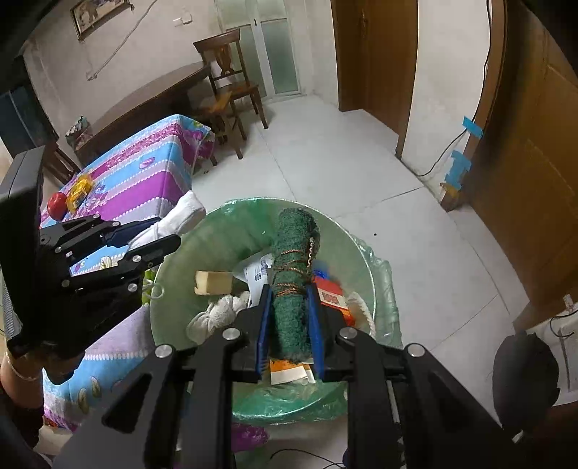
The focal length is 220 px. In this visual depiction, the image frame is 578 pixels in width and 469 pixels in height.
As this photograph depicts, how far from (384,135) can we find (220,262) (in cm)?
164.0

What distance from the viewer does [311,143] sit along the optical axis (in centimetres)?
150.8

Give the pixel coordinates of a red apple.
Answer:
(57, 204)

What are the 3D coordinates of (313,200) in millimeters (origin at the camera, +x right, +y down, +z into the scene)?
(125, -216, 1204)

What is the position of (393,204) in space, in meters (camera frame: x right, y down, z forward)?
(0.557, -0.188, 1.104)

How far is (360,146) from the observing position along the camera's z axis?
55.87 inches

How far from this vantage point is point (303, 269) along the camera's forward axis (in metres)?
0.118

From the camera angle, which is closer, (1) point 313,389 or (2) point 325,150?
(1) point 313,389

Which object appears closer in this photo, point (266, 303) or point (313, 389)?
point (266, 303)

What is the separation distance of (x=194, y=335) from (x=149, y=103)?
1156mm

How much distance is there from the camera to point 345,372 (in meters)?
0.062

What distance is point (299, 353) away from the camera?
0.300 ft

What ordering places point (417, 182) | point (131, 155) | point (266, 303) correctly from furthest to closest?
point (417, 182), point (131, 155), point (266, 303)

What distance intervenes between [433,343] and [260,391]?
86.8 cm

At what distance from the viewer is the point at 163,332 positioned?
0.196 m

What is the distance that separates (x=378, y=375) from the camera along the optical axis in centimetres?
5.4

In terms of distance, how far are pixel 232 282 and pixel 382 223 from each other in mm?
926

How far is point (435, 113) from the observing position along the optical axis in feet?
2.669

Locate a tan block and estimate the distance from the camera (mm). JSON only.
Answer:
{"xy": [213, 282], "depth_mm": 281}

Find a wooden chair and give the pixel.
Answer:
(231, 90)
